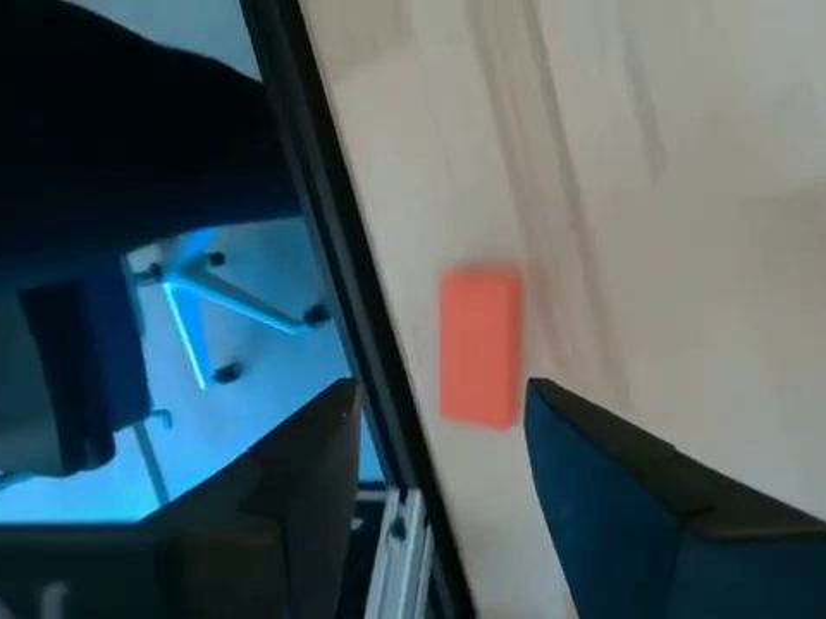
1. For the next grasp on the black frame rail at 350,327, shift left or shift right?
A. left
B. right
A
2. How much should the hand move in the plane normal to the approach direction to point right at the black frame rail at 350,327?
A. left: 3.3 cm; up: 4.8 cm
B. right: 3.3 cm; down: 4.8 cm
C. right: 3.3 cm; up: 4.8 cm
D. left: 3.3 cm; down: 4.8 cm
D
